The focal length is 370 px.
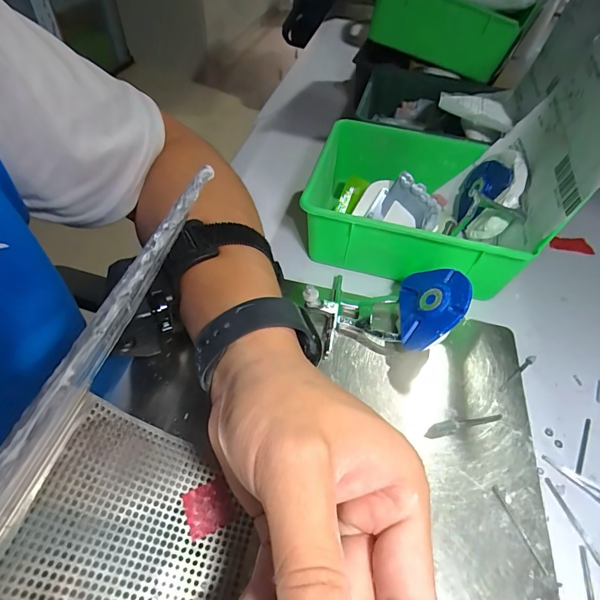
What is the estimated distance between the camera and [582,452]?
233mm

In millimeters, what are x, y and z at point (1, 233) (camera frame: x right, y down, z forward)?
(-167, -37, 209)

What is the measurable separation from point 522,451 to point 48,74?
0.360m

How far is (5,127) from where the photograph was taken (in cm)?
20.0

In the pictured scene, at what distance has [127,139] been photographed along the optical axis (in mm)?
256

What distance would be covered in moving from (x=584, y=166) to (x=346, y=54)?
2.218 ft

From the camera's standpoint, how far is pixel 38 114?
211mm

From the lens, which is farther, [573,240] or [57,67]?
[573,240]

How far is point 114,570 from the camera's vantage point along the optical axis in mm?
163

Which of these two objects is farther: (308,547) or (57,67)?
(57,67)

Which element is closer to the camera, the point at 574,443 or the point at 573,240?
the point at 574,443

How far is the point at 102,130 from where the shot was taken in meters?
0.241

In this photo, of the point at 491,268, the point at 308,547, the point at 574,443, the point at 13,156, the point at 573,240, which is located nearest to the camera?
the point at 308,547

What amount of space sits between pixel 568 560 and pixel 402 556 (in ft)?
0.468

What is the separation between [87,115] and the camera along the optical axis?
0.234m

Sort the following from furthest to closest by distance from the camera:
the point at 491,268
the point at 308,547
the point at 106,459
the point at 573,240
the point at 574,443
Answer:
the point at 573,240 > the point at 491,268 > the point at 574,443 > the point at 106,459 > the point at 308,547

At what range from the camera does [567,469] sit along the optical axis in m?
0.226

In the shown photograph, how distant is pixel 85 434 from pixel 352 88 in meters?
0.575

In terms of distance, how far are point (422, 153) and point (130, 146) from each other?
0.260 meters

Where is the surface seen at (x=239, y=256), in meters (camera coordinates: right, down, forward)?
(-0.036, -0.026, 0.224)

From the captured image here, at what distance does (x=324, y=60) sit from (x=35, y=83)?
33.62 inches

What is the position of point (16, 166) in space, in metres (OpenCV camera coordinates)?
(-0.164, -0.077, 0.216)

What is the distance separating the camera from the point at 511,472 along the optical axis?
0.730 ft
